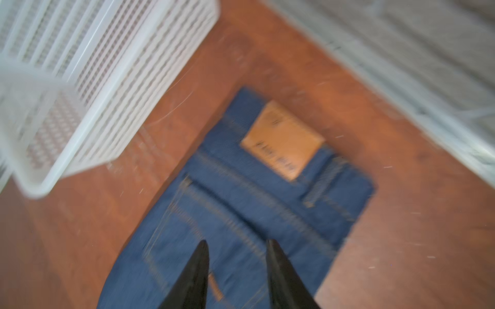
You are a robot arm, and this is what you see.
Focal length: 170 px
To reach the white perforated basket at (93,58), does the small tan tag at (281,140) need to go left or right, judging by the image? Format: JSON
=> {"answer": "left"}
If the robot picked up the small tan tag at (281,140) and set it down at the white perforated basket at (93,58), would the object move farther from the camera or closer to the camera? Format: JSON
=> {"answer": "farther"}
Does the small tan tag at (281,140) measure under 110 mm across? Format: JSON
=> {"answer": true}
